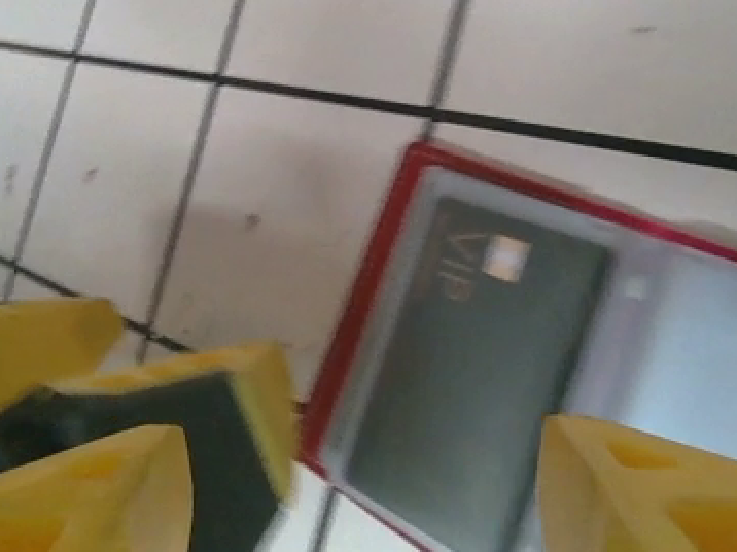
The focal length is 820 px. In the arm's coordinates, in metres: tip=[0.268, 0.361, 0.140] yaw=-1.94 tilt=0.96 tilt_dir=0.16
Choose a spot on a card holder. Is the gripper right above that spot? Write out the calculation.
Card holder: pixel (653, 361)
Spot straight below the gripper: (678, 445)
Gap right in the image ≈ -0.002 m
Gap up in the image ≈ 0.020 m
Image right, in the arm's axes = (cos(yaw), sin(yaw)) = (cos(-1.94), sin(-1.94)) = (-0.361, -0.933)
Image up, in the arm's axes = (-sin(yaw), cos(yaw)) = (0.933, -0.361)
Move = gap right × image right + gap up × image up = -0.002 × (-0.361, -0.933) + 0.020 × (0.933, -0.361) = (0.019, -0.005) m
New position = tip + move = (0.268, 0.361) + (0.019, -0.005) = (0.287, 0.356) m
Distance to move = √(0.019² + (-0.005)²) = 0.01965 m
Lined up (within 0.02 m)? 0.01965 < 0.02, so yes
